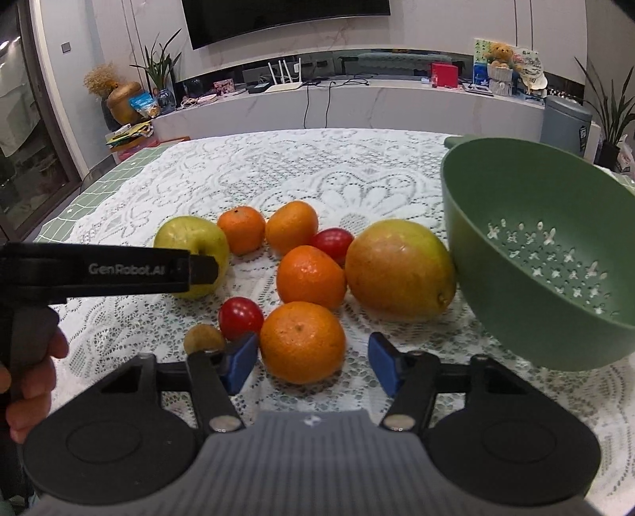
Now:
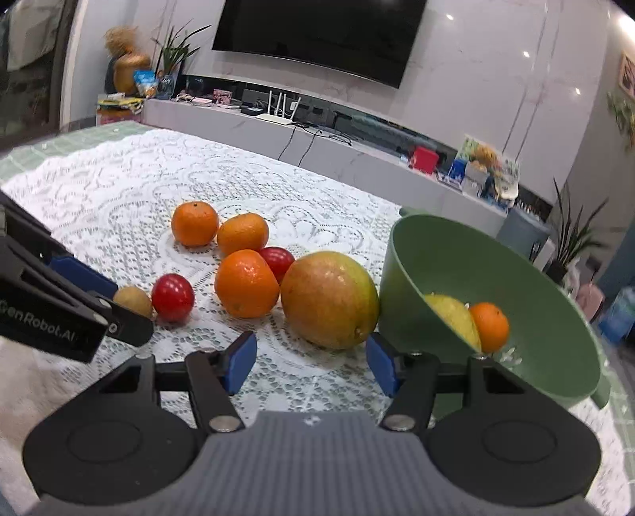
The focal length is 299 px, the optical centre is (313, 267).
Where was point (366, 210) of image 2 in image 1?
[409, 150]
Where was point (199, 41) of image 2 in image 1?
[178, 47]
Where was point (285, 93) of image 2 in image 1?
[283, 60]
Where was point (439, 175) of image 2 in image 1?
[465, 85]
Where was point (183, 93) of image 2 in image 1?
[185, 99]
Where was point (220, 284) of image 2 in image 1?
[282, 292]
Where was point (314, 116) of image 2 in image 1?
[320, 69]
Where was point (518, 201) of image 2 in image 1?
[549, 89]
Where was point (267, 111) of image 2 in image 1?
[274, 83]
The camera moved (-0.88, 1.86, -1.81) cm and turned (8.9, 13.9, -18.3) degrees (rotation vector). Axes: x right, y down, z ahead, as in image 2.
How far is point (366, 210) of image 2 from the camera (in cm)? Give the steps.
Same point in image 1: (409, 150)
Lens distortion: too large to triangulate
Estimated depth ≈ 44.3 cm
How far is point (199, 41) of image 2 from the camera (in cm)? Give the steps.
Same point in image 1: (178, 47)
Lens distortion: too large to triangulate
Estimated depth ≈ 154.0 cm
